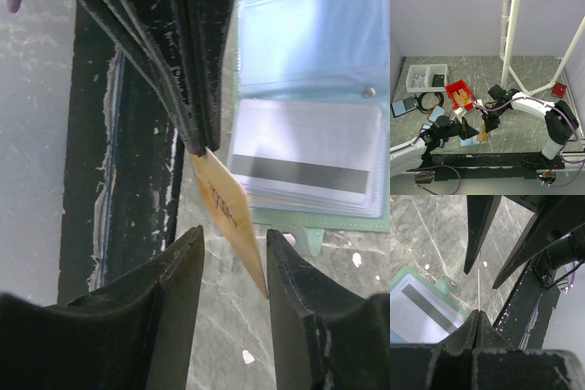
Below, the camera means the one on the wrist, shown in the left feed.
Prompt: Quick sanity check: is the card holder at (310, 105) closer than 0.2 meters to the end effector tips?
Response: Yes.

